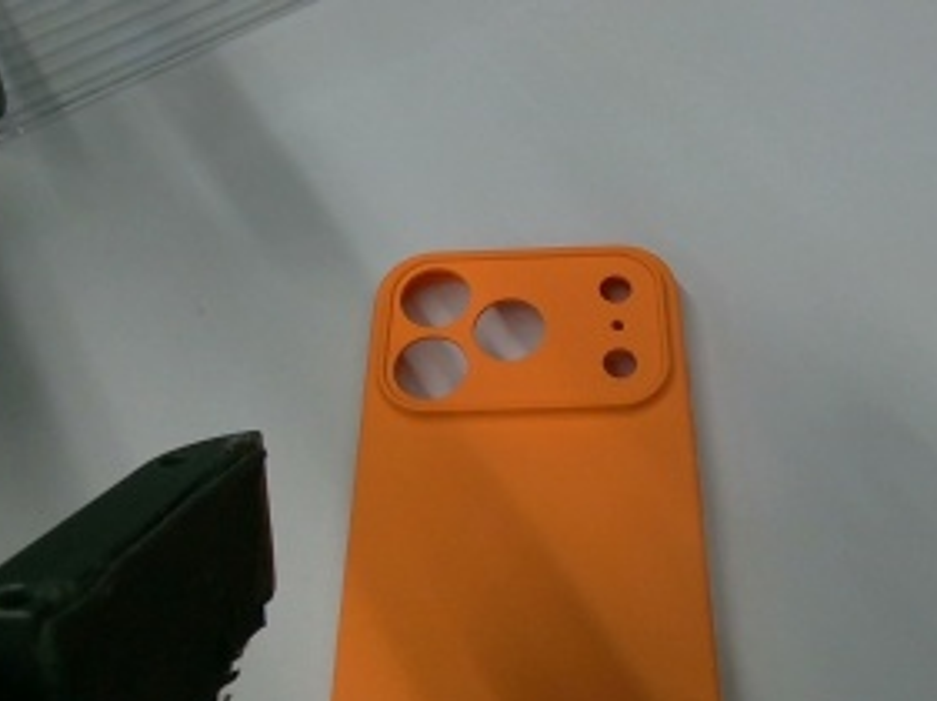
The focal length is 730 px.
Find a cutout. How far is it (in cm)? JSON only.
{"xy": [508, 325], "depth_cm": 17.5}
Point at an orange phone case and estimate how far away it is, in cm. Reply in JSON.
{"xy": [528, 659], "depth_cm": 14.1}
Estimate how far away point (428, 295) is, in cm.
18.0
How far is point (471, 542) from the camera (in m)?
0.15
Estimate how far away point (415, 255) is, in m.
0.20
